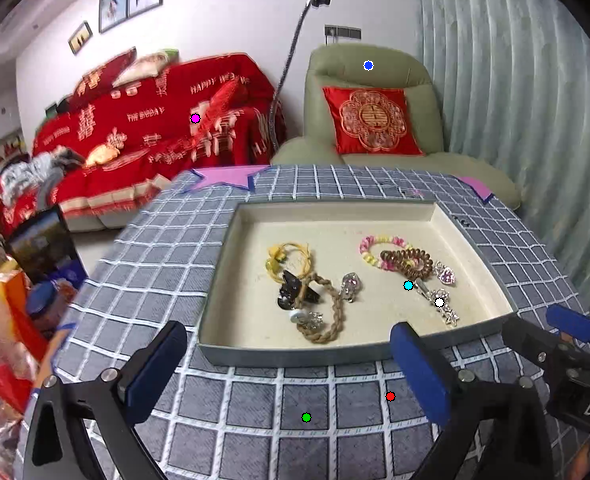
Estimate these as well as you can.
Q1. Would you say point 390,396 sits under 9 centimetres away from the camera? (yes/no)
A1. no

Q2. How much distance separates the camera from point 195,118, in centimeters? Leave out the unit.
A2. 128.3

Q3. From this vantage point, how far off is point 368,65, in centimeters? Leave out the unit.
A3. 101.3

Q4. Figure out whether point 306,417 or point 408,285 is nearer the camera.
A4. point 306,417

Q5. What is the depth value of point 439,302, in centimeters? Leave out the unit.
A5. 21.1

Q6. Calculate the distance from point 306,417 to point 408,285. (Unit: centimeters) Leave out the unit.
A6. 16.4

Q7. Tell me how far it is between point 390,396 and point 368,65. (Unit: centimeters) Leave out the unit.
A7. 138.6

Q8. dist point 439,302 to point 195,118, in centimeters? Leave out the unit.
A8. 153.6

